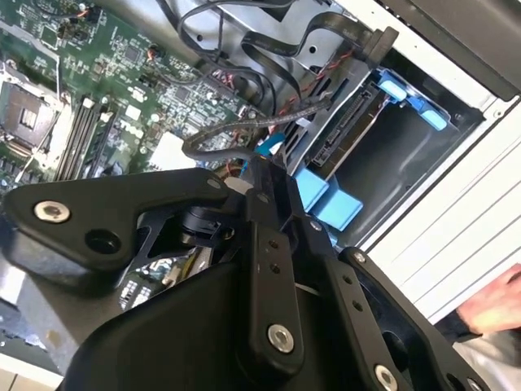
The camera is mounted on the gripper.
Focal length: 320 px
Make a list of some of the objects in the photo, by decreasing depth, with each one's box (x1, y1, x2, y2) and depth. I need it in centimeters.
green circuit board: [0, 0, 253, 174]; 31.7 cm
black cable: [161, 11, 224, 86]; 31.3 cm
black cable: [155, 0, 277, 115]; 30.8 cm
black cable: [182, 98, 331, 161]; 19.0 cm

